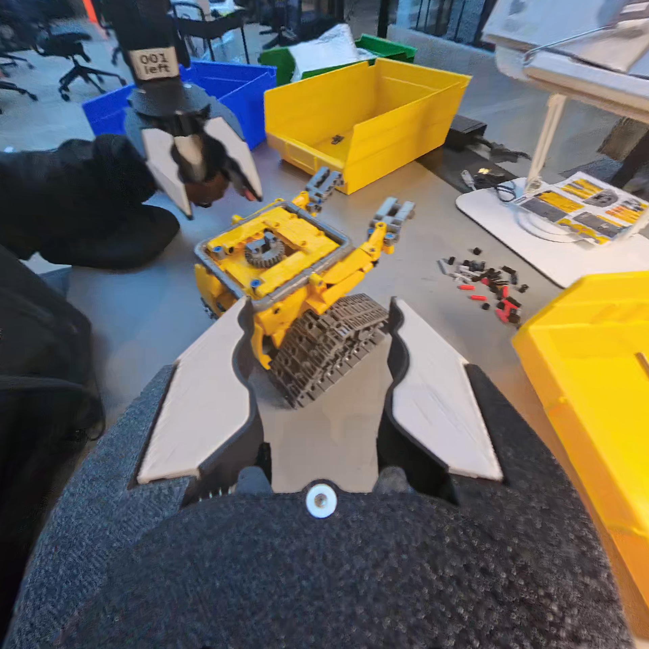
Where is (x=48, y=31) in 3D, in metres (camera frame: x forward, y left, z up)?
(2.543, 2.574, 2.735)

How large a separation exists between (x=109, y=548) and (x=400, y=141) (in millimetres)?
541

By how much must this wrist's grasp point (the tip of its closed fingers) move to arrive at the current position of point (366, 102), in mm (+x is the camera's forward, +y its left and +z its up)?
(430, -90, 461)

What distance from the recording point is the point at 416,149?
19.26 inches

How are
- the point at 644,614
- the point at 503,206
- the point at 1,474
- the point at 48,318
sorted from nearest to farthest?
the point at 644,614, the point at 1,474, the point at 48,318, the point at 503,206

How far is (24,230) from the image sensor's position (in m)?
0.34

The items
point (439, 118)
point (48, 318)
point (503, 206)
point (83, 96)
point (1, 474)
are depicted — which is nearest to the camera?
point (1, 474)

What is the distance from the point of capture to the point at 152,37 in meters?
0.24

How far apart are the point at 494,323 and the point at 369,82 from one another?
576mm

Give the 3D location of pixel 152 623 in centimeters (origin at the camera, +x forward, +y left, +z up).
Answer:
(3.8, 2.4, -4.2)

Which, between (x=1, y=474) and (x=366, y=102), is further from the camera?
(x=366, y=102)

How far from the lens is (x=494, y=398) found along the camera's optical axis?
0.256 ft

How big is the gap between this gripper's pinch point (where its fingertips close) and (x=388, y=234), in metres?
0.10

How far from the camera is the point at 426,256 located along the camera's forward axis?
358 mm

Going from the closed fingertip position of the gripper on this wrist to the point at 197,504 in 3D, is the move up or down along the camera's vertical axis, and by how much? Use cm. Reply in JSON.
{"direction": "down", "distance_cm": 4.8}

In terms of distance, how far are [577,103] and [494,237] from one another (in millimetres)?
3415

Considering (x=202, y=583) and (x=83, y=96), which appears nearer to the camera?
(x=202, y=583)

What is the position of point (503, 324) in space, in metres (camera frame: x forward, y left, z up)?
(0.292, -0.191, 0.000)

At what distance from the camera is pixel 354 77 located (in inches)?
21.13

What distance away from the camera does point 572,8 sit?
0.26 meters

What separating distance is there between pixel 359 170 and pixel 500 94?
11.099 ft

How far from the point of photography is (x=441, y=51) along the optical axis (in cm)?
363.6

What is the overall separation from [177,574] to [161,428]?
0.03 m

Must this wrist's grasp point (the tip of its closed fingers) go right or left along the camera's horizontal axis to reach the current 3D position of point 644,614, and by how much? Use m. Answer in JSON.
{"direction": "right", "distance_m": 0.194}

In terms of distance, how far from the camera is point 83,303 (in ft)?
1.08

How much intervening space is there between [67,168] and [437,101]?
526 millimetres

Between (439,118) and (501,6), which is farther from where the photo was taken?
(439,118)
